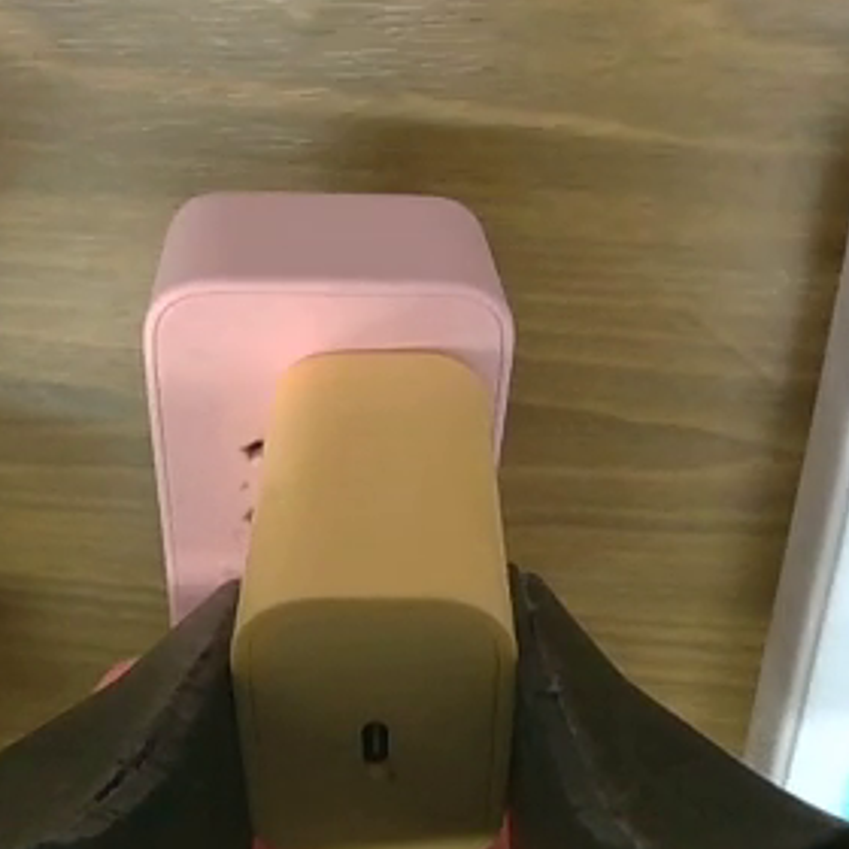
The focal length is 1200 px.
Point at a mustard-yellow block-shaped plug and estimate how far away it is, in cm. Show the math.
Location: (371, 635)
Edge pixels: (241, 610), (510, 610)
Apparent span = 510 - 241 = 269 px
True span ≈ 2.5 cm
Distance = focal length × true span / apparent span = 1200 × 2.5 / 269 = 11.2 cm
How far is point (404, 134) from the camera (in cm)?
18.7
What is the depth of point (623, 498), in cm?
21.3
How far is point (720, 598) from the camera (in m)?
0.22
